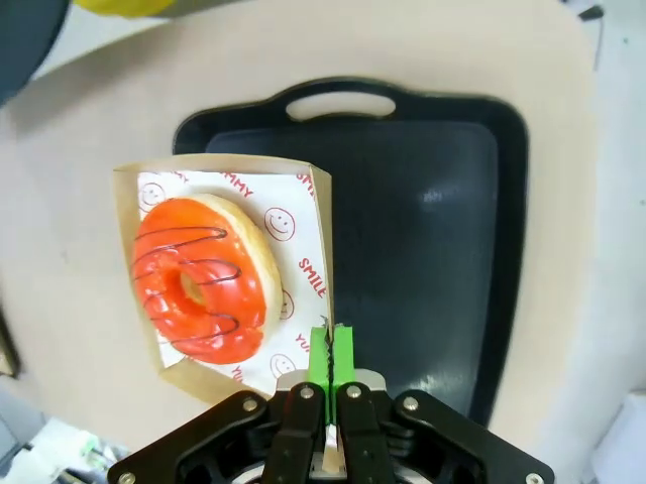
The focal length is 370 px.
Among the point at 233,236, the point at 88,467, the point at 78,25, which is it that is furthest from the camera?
the point at 88,467

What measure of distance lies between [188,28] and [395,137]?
215mm

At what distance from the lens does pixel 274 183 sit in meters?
0.149

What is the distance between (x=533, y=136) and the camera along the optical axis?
25.5 cm

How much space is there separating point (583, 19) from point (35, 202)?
643 mm

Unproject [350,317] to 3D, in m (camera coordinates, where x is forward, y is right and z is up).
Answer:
(0.330, 0.024, -0.061)

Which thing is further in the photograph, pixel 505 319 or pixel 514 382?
pixel 514 382

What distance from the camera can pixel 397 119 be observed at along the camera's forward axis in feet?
0.885

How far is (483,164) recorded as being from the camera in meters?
0.269

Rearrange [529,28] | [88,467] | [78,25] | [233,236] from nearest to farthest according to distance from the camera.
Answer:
1. [233,236]
2. [529,28]
3. [78,25]
4. [88,467]

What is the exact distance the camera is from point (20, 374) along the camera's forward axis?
0.531 metres

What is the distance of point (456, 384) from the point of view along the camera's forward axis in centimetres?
33.5

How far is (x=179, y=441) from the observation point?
80 mm

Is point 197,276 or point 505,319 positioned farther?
point 505,319

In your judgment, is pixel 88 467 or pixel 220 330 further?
pixel 88 467

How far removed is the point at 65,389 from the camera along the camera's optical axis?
1.619 feet

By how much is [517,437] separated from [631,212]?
279 millimetres

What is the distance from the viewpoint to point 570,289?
0.941ft

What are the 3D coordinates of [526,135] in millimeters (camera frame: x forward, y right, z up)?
(234, 150, 86)

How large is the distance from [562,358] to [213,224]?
0.354m

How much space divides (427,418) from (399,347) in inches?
9.82

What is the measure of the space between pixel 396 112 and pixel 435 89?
0.128 ft

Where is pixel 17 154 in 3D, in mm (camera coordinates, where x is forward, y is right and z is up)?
(361, -420, 132)
